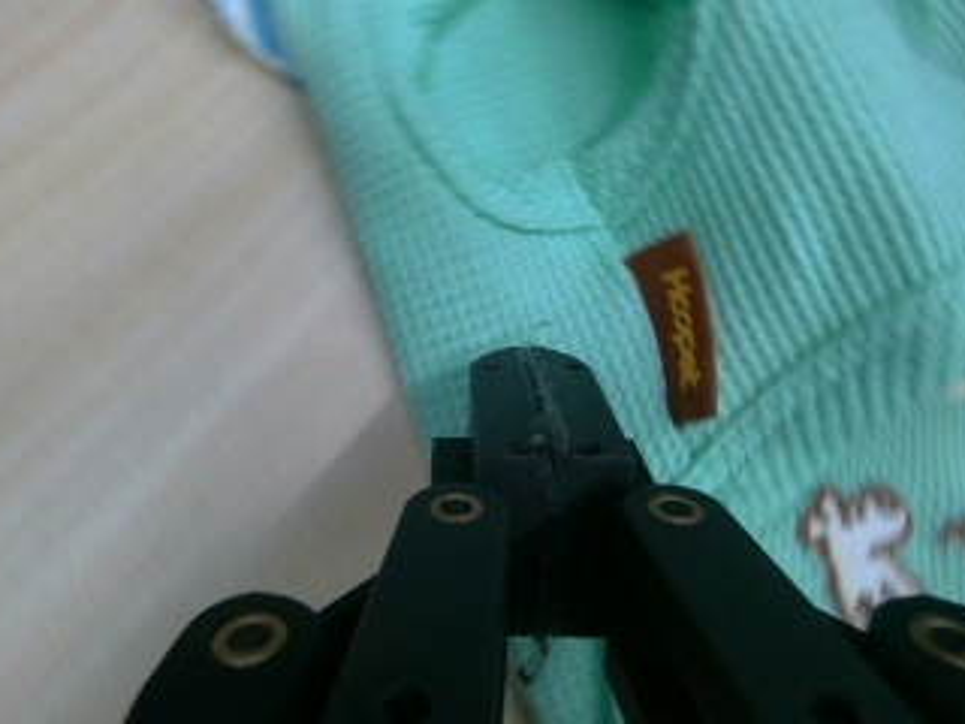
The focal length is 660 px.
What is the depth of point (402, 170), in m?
0.114
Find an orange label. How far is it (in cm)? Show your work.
Location: (664, 266)
Endpoints: (658, 246), (707, 417)
Size in pixels = sqrt((707 - 658)^2 + (417 - 246)^2) = 178 px
True size ≈ 2.8 cm
Depth = focal length * true size / size in pixels = 660 * 2.8 / 178 = 10.4 cm
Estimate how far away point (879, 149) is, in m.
0.113
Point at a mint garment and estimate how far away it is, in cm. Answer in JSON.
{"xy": [833, 134], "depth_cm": 11.5}
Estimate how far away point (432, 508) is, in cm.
7.0
